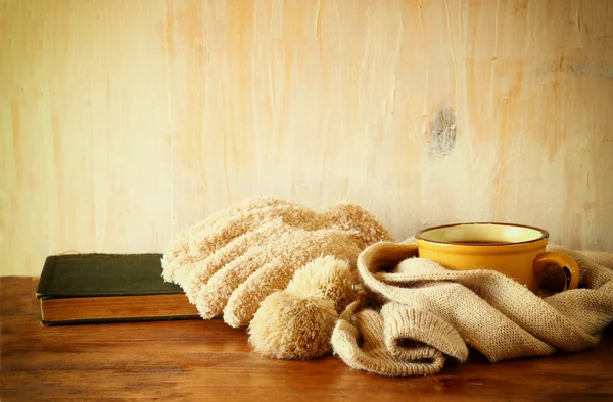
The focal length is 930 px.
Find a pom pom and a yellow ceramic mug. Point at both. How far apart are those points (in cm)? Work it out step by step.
Pom pom: at (293, 327), depth ~ 74.1 cm
Yellow ceramic mug: at (497, 251), depth ~ 76.4 cm
Difference in the image plane ~ 17.6 cm
Depth difference = 76.4 - 74.1 = 2.3 cm
Distance = sqrt(difference in the image plane**2 + depth difference**2) = sqrt(17.6**2 + 2.3**2) = 17.7 cm
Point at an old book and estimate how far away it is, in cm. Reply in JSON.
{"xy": [109, 289], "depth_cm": 85.3}
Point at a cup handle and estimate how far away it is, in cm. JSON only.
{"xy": [561, 263], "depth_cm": 77.3}
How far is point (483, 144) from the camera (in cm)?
101.9
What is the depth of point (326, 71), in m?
1.017
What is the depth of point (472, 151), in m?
1.021
